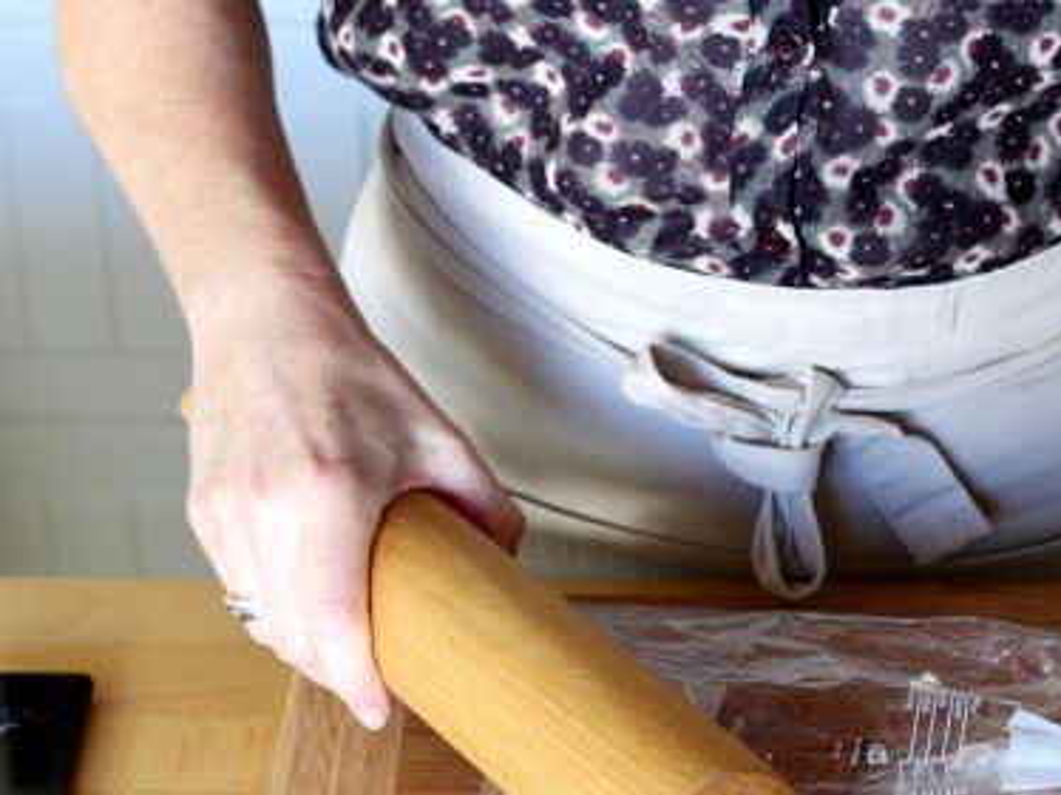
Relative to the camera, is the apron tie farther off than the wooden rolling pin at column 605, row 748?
Yes
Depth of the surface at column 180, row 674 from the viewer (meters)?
1.44
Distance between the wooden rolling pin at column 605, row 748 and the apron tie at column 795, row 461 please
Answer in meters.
0.29
